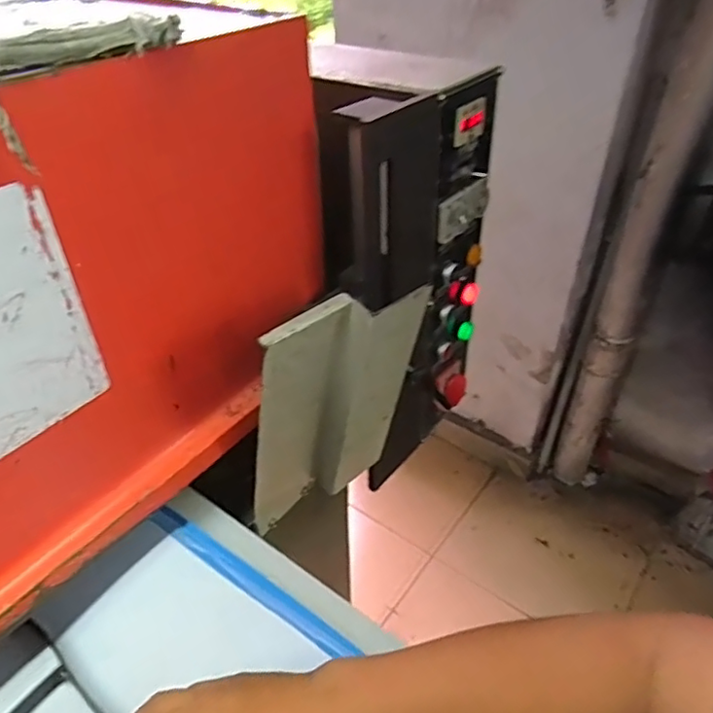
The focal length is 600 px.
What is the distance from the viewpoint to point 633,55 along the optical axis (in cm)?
107.6

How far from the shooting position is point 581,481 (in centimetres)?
194.8

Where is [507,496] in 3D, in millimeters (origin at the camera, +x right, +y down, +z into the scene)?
(478, 444, 1896)

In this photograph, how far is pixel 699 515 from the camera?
1622 mm

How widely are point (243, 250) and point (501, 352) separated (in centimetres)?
128.8

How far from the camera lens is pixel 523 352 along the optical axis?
1.676 m

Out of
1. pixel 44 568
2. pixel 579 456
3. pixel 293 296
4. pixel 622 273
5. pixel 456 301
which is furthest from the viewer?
pixel 579 456

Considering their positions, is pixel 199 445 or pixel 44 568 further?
pixel 199 445

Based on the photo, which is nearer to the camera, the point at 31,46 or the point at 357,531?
the point at 31,46

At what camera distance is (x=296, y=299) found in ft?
1.981

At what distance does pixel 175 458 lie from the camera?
53.8 centimetres

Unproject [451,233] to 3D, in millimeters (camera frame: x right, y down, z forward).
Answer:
(110, -142, 687)

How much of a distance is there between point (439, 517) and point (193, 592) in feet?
4.520

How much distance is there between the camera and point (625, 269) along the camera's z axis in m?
1.436

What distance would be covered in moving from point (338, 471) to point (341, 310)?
0.233 meters

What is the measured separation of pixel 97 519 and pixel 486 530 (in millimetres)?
1504

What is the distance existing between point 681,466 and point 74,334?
1.884m

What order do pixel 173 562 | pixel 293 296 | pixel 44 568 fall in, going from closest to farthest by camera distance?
pixel 44 568 → pixel 173 562 → pixel 293 296

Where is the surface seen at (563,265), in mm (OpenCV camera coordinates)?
(505, -223, 1448)

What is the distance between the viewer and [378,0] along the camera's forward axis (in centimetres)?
144.2

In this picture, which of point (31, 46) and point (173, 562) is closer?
point (31, 46)

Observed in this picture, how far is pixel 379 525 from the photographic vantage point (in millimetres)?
1776

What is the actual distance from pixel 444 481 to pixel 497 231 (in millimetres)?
816
